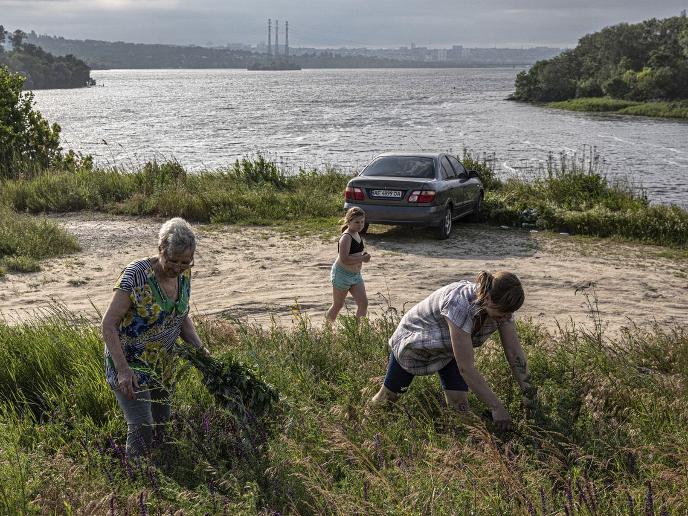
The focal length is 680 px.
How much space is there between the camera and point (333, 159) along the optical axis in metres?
36.3

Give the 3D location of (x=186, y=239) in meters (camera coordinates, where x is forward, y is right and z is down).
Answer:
(3.56, -0.83, -0.10)

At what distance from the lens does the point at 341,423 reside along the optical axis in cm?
413

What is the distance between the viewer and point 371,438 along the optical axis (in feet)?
13.3

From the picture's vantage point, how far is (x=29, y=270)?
33.5 feet

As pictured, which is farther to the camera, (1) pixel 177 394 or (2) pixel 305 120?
(2) pixel 305 120

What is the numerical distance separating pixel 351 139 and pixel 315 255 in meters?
38.4

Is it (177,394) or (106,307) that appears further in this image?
(106,307)

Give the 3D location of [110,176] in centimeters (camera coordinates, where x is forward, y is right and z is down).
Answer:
(1700, -582, -203)

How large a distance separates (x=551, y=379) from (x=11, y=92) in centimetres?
1842

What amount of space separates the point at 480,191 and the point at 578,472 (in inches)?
489

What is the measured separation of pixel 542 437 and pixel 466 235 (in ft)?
33.8

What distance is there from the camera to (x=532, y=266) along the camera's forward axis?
11.2 m

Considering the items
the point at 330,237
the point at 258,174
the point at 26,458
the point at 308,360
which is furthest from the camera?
the point at 258,174

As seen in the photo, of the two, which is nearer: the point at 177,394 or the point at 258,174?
the point at 177,394

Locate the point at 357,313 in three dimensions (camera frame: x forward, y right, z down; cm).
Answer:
(732, 14, 60)

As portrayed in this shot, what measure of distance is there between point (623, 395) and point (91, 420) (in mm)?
3484

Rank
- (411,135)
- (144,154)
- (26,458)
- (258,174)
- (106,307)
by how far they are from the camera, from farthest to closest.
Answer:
(411,135), (144,154), (258,174), (106,307), (26,458)

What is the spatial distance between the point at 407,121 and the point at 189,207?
5510 centimetres

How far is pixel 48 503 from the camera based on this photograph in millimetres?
3263

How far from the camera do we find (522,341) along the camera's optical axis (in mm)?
6370

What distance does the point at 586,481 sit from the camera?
3247 mm

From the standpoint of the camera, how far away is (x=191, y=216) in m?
14.9
